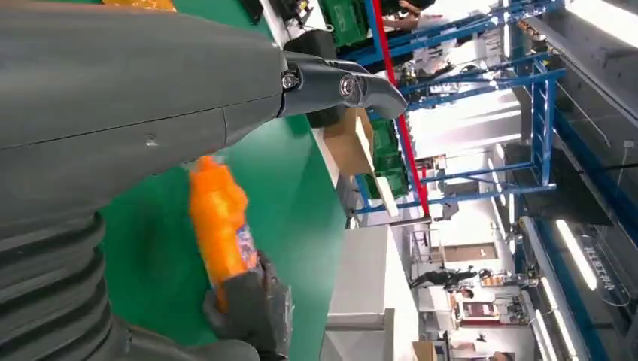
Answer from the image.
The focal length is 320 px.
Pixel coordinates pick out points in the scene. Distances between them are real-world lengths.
The distance separating point (210,331) and point (392,50) is roughly 232.1 centimeters.
From the viewpoint of this photo, point (392,50) is 234.6 centimeters away.
Looking at point (210,331) and point (135,194), the one further back is point (210,331).
